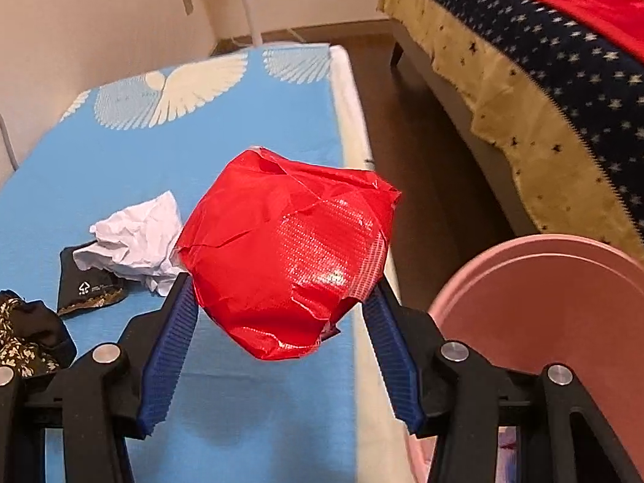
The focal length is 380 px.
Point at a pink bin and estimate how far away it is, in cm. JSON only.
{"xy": [536, 300], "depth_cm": 25.6}
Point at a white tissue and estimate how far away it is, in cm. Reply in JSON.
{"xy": [134, 242], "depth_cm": 26.8}
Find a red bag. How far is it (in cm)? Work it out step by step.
Pixel: (284, 245)
Endpoints: (222, 329), (343, 169)
Apparent size = √((343 - 222)² + (329 - 169)²) = 201 px
True size ≈ 6.8 cm
Distance = focal length · true size / apparent size = 380 · 6.8 / 201 = 12.9 cm
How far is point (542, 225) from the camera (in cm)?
37.5
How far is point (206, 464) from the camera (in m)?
0.159
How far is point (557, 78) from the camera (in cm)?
31.7
